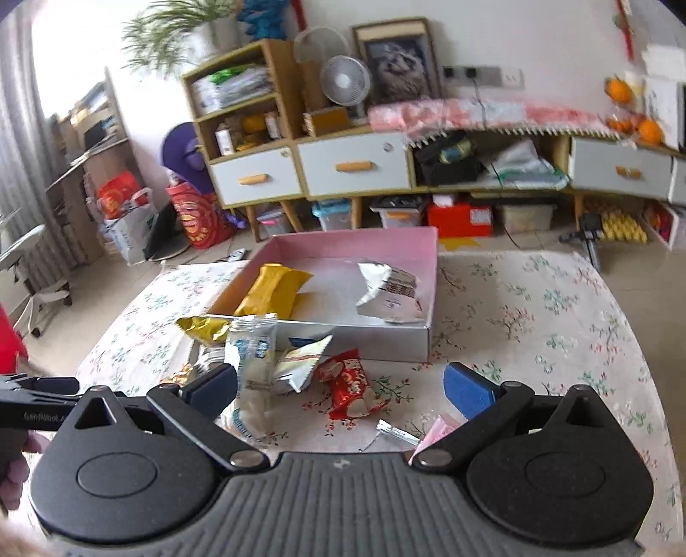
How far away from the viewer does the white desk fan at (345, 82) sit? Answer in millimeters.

That's 932 millimeters.

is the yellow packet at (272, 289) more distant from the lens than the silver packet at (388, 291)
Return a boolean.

true

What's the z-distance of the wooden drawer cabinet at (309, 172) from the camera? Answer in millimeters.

Close to 1062 millimeters.

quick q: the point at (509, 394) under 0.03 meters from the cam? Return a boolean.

false

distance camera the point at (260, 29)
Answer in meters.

Close to 0.870 meters.

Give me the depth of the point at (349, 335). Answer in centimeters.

About 29.1 centimeters from the camera.

